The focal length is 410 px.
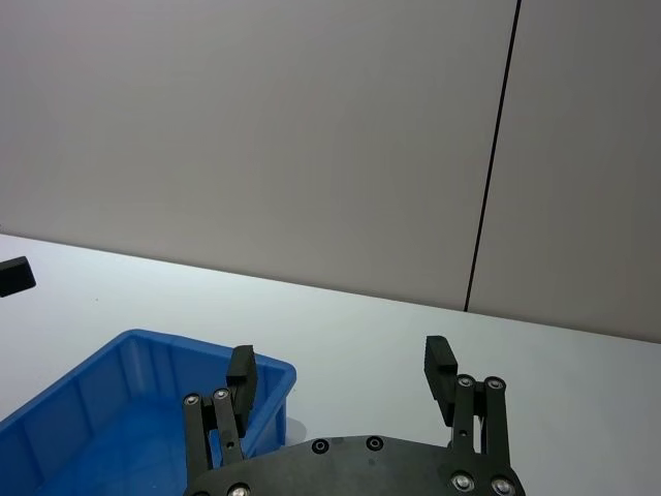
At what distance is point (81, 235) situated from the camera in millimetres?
717

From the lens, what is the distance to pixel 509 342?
1.610ft

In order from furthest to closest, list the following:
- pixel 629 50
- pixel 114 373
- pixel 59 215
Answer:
1. pixel 59 215
2. pixel 629 50
3. pixel 114 373

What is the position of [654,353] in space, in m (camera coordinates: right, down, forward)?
(0.387, 0.125, 0.478)

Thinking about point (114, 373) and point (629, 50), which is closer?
point (114, 373)

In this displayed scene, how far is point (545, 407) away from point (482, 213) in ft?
0.767

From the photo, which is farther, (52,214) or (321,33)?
(52,214)

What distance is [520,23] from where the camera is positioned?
1.420 feet

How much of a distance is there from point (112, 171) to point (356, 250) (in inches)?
16.31

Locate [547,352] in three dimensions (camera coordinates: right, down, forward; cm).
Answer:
(25.9, 12.3, 47.6)

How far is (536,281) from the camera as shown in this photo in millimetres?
521

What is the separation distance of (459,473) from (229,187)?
555 mm

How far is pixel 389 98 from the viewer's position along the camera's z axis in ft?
1.633

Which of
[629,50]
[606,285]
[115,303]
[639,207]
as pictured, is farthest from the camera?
[115,303]

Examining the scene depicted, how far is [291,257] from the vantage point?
61.4 cm

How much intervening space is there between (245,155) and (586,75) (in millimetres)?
423

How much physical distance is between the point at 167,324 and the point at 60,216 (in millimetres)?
374

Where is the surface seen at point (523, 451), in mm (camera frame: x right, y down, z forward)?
(172, 179, 356)

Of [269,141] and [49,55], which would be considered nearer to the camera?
[269,141]

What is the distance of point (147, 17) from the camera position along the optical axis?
1.791 feet

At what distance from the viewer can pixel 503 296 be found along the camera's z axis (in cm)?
54.1

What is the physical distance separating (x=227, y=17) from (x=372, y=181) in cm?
28.2

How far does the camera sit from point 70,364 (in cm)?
44.9
